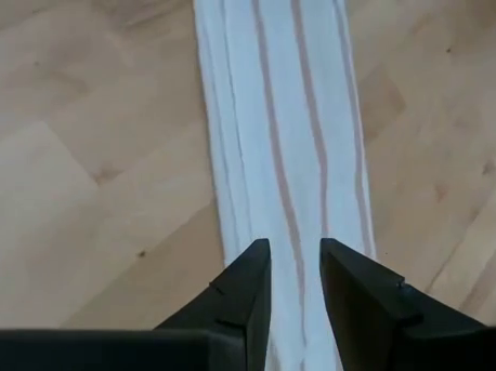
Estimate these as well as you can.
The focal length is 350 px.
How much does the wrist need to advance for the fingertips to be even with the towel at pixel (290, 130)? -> Roughly 16.3 centimetres.
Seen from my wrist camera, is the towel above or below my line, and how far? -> 1.4 centimetres up.
